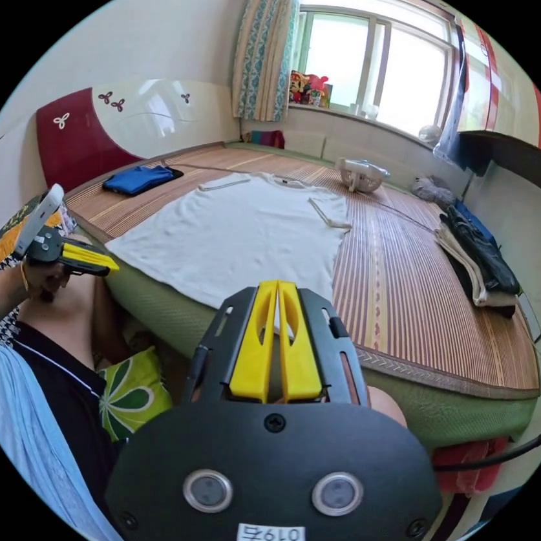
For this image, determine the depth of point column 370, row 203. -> Estimated at 108.4 centimetres.
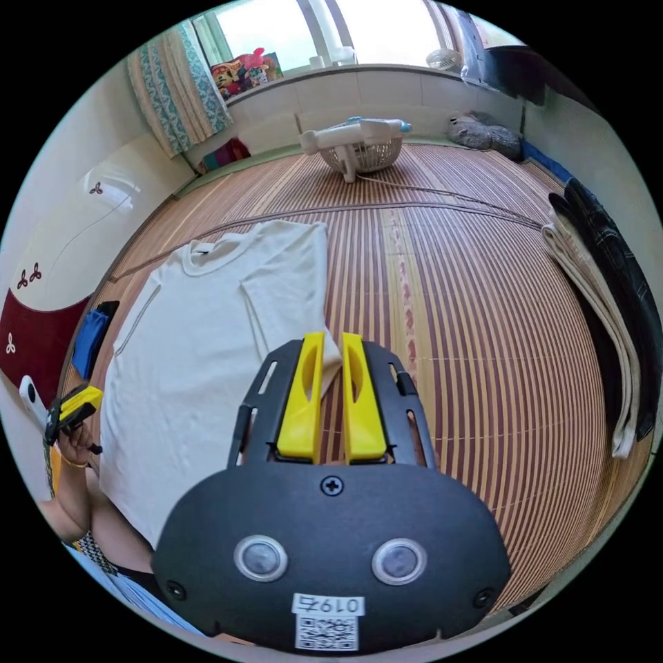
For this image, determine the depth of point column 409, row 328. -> Estimated at 29.1 centimetres.
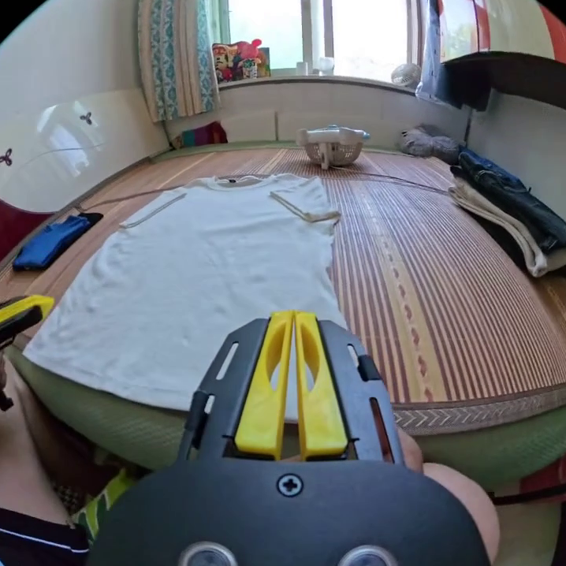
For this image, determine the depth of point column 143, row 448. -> Estimated at 27.4 centimetres.
